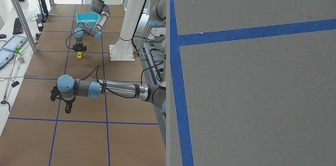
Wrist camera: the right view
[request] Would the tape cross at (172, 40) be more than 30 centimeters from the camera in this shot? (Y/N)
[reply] Y.
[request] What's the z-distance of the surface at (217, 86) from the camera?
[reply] About 37.3 centimeters.
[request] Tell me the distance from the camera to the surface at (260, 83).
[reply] About 37.7 centimeters.
